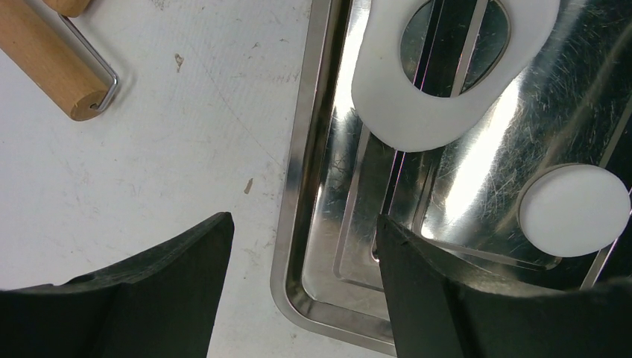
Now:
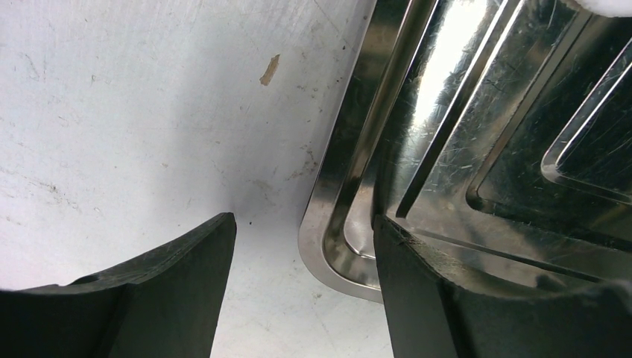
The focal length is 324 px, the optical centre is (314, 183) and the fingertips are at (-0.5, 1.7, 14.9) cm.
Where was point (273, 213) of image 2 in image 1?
[257, 270]
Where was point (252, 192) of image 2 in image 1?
[244, 256]
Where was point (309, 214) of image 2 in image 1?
[274, 268]
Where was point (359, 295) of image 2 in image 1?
[322, 333]
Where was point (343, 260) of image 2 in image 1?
[300, 299]
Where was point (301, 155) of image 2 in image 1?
[270, 232]
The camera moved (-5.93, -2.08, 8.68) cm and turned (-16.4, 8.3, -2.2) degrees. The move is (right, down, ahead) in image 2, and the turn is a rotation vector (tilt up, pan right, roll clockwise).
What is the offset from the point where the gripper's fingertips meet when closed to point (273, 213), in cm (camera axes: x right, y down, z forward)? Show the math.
Match in image 1: (257, 270)
Lens distortion: small
Without the rotation = (257, 270) rotated by (16.4, -8.3, 2.2) degrees = (208, 173)
Parallax in x = 208 - 273 = -65 px
Pixels from centre = 208 - 314 = -106 px
Depth = (focal length * move right - pixels from centre * move ahead) / parallax = (324 * (-5.93) - (-106) * 8.68) / (-65) = (-1921.32 - (-920.08)) / (-65) = -1001.24 / (-65) = 15.4 cm
Right of the camera = (x - centre x) * depth / focal length = (273 - 314) * 15.4 / 324 = -1.9 cm
Down from the camera = (y - centre y) * depth / focal length = (213 - 183) * 15.4 / 324 = 1.4 cm
Offset = (right, down, depth) - fingertips = (-1.9, 1.4, 15.4) - (-0.5, 1.7, 14.9) = (-1.4, -0.3, 0.5) cm
Would the fingertips close on that exact spot? yes
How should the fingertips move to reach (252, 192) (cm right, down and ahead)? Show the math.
Match in image 1: (244, 256)
Lens distortion: small
Without the rotation = (244, 256) rotated by (16.4, -8.3, 2.2) degrees = (194, 159)
Parallax in x = 194 - 252 = -58 px
Pixels from centre = 194 - 314 = -120 px
Depth = (focal length * move right - pixels from centre * move ahead) / parallax = (324 * (-5.93) - (-120) * 8.68) / (-58) = (-1921.32 - (-1041.6)) / (-58) = -879.72 / (-58) = 15.2 cm
Right of the camera = (x - centre x) * depth / focal length = (252 - 314) * 15.2 / 324 = -2.9 cm
Down from the camera = (y - centre y) * depth / focal length = (192 - 183) * 15.2 / 324 = 0.4 cm
Offset = (right, down, depth) - fingertips = (-2.9, 0.4, 15.2) - (-0.5, 1.7, 14.9) = (-2.4, -1.3, 0.3) cm
Would the fingertips close on that exact spot? maybe
